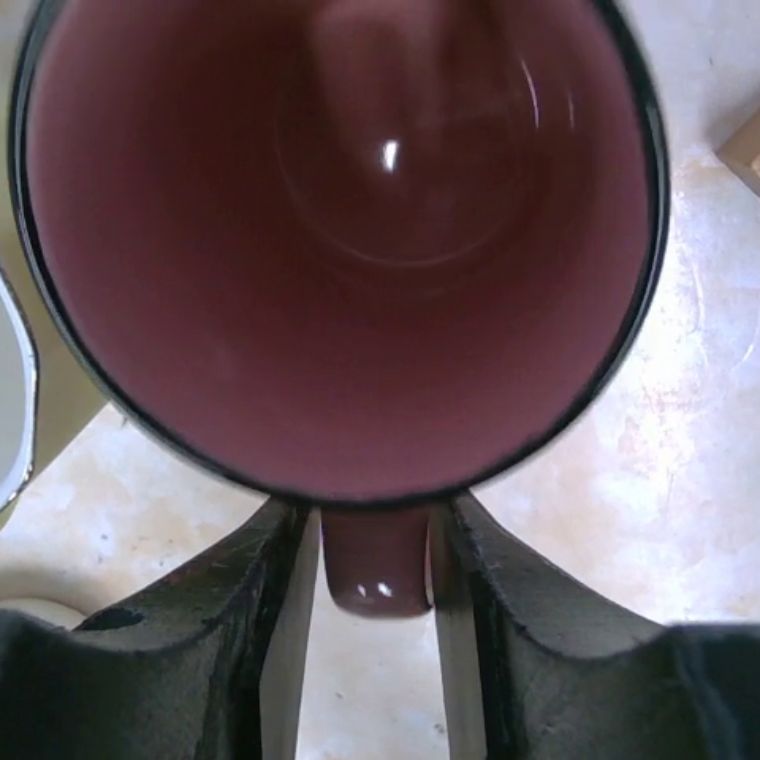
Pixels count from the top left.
Q1. If the jaws kept going straight ahead, would they pass within 4cm of the mug?
A1. yes

Q2. Tell me the sideways distance I'd have to cover to line up with the handle.
A2. right 0.1cm

Q3. Please estimate how far the mug lies ahead of the gripper tips along its pointing axis.
A3. about 5.8cm

